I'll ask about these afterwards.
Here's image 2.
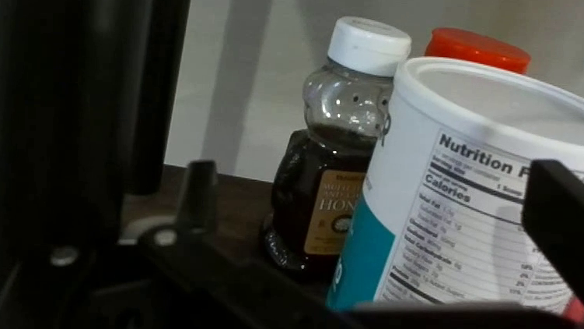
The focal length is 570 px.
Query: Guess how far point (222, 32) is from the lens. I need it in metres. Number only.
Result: 0.488
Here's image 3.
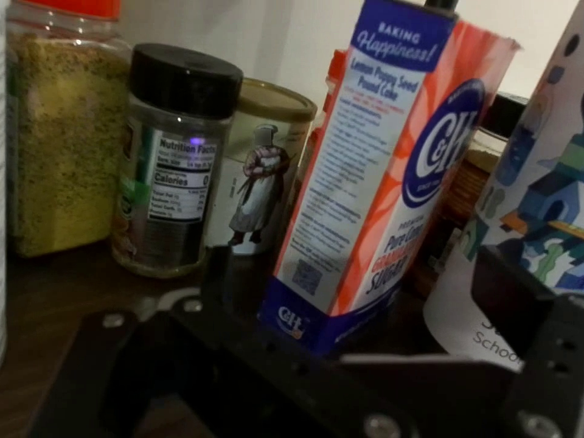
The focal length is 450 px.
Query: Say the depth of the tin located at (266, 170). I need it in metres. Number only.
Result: 0.268
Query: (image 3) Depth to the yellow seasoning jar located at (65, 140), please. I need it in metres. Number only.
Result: 0.212
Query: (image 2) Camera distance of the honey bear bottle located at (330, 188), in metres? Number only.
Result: 0.298
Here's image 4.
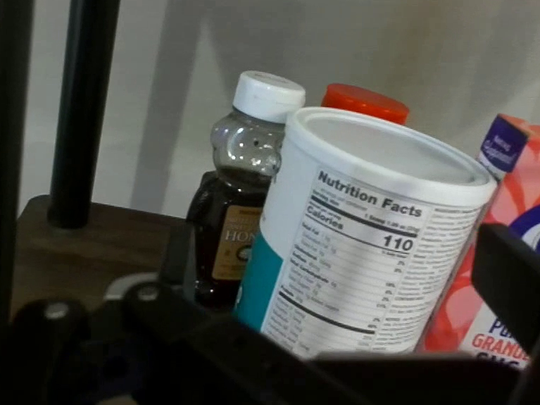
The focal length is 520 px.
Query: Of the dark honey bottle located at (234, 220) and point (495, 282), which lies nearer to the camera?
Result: point (495, 282)
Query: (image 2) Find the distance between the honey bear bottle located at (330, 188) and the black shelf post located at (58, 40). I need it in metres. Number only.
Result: 0.213
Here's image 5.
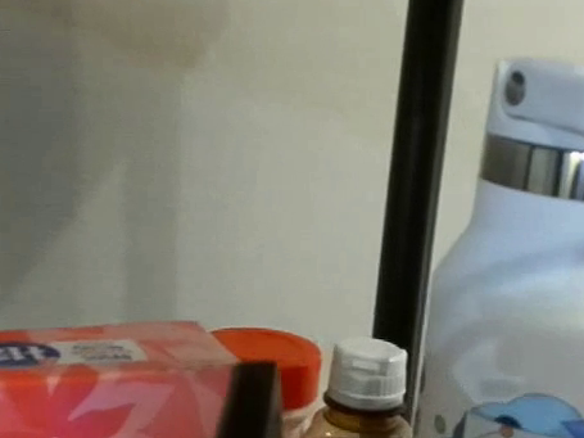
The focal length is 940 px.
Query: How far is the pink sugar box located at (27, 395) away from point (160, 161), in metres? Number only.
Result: 0.369
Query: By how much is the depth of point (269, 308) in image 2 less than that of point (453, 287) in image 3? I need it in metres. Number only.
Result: 0.153
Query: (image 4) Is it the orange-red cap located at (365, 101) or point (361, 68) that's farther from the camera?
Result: point (361, 68)
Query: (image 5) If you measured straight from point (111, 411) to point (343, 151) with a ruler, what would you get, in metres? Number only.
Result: 0.455
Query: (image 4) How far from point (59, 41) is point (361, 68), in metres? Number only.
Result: 0.287
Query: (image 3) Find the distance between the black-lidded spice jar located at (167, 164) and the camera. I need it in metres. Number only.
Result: 0.218
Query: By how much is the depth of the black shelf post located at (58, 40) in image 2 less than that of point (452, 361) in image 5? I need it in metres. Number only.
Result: 0.132
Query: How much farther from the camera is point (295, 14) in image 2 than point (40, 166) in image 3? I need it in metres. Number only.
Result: 0.277
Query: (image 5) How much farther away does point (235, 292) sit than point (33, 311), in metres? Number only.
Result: 0.085
